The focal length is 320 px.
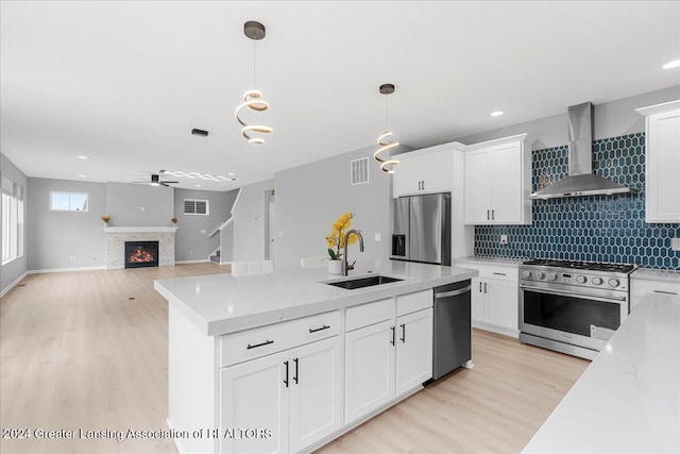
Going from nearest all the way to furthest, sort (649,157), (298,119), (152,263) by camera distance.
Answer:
(649,157) < (298,119) < (152,263)

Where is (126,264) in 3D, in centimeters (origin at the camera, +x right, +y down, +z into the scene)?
(-679, 118, 1009)

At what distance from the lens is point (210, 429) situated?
4.80 ft

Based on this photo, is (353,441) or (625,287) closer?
(353,441)

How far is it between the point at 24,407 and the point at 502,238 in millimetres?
5234

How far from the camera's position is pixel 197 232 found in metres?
11.6

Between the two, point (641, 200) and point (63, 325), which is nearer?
point (641, 200)

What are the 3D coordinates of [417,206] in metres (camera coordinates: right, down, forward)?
(1.13, -0.30, 4.64)

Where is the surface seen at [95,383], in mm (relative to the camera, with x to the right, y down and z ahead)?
(-2128, 1357, 2754)

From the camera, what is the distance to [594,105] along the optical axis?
3.63 metres

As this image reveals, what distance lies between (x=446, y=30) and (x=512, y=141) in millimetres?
2232

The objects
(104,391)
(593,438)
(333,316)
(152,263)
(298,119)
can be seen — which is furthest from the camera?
(152,263)

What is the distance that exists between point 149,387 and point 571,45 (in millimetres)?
4378

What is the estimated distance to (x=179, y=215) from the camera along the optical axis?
11250 millimetres

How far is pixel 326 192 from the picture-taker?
628 cm

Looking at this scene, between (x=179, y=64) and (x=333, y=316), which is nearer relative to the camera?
(x=333, y=316)

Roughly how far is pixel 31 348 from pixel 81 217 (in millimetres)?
7778

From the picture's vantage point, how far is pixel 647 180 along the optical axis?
311cm

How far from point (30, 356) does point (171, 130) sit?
3.11 metres

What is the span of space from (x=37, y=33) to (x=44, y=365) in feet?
9.67

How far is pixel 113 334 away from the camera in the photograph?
398cm

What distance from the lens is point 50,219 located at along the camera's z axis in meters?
9.19

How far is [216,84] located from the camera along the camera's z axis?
311cm
